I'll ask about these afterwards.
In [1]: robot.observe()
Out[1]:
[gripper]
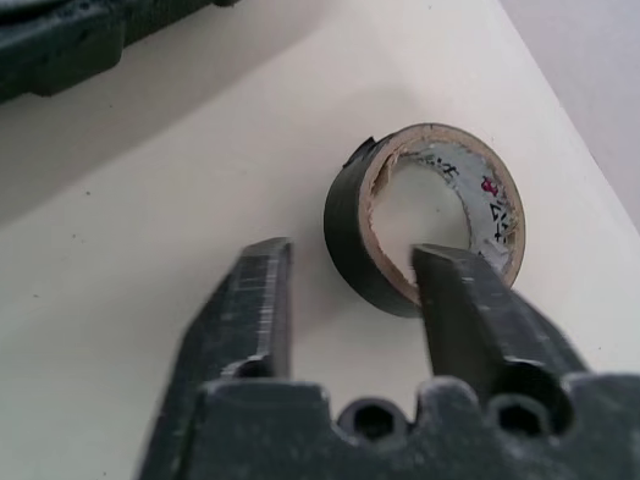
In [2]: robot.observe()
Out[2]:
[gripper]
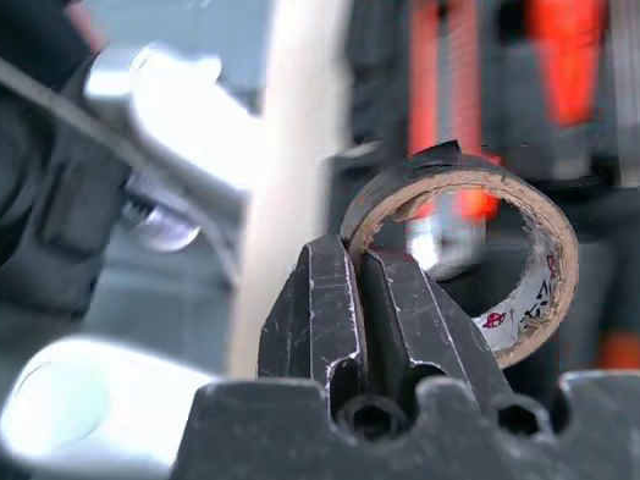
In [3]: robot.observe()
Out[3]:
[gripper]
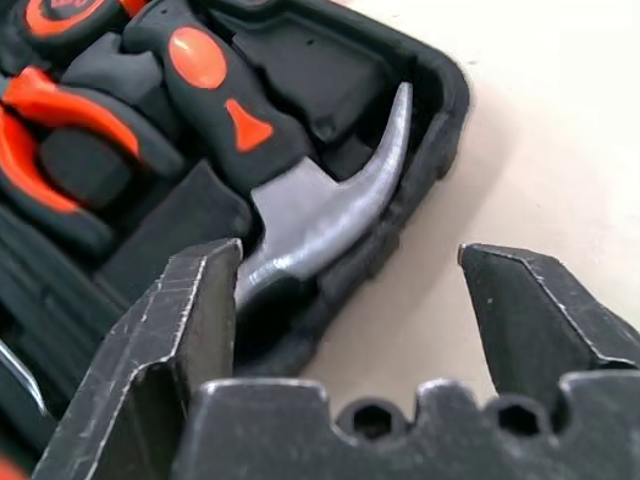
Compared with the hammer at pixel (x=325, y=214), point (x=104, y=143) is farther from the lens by 35 mm.
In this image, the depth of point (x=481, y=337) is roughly 102 mm.
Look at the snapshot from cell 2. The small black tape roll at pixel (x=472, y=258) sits 144 mm from the camera.
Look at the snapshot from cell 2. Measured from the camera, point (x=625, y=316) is 134 mm away.
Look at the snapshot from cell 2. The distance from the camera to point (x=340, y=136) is 191 mm.
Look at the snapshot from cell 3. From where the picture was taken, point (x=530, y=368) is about 77 mm away.
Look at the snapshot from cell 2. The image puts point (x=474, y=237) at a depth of 146 mm.
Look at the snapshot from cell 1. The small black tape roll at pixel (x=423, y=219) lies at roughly 139 mm from the camera.
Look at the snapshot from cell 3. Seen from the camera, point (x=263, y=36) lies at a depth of 194 mm.
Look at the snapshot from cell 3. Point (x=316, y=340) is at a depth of 136 mm.
